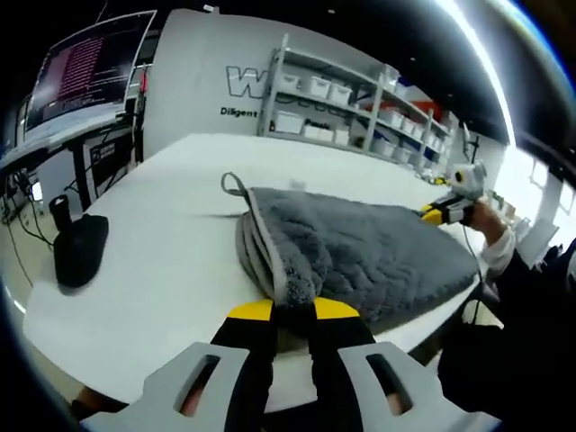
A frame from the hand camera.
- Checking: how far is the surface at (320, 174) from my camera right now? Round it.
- About 0.53 m.
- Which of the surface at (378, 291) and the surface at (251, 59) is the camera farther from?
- The surface at (251, 59).
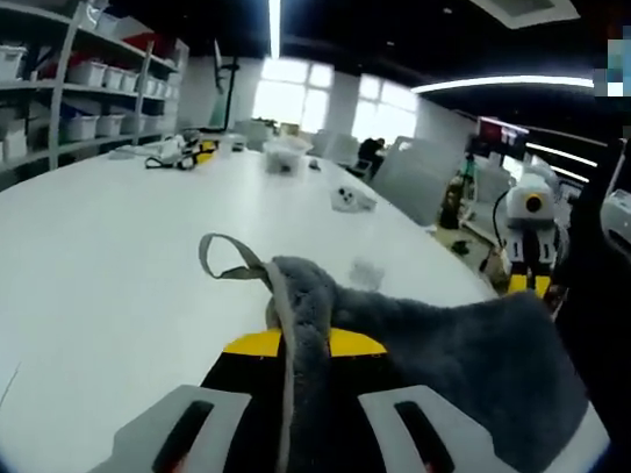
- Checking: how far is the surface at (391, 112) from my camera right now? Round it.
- About 5.46 m.
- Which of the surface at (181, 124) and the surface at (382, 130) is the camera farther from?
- The surface at (382, 130).
